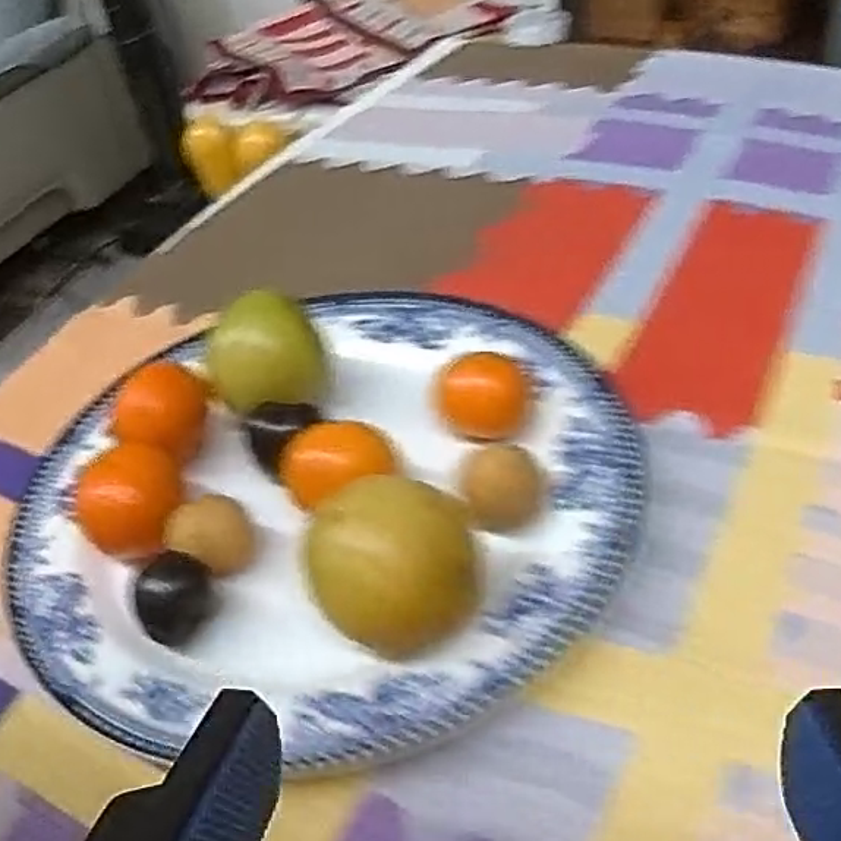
Operator: To push the dark purple fruit at x=170, y=589 off the farther of the photo's left and right edges, which side of it do I poke, left or right?
Robot: left
Operator: A person stands across from the camera looking straight at it. To that person, is the big yellow-green fruit at x=390, y=550 on the right or left side of the dark purple fruit at x=170, y=589?
Robot: left
